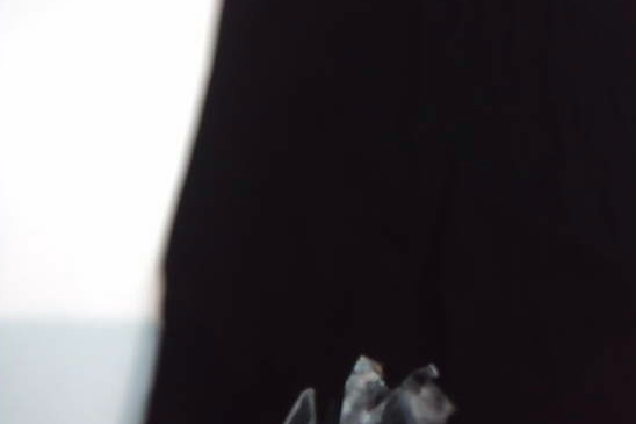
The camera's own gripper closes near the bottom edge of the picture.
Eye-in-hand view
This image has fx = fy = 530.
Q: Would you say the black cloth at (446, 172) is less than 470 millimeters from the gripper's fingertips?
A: Yes.
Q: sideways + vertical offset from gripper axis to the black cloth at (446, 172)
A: Right 47 millimeters, then down 41 millimeters.
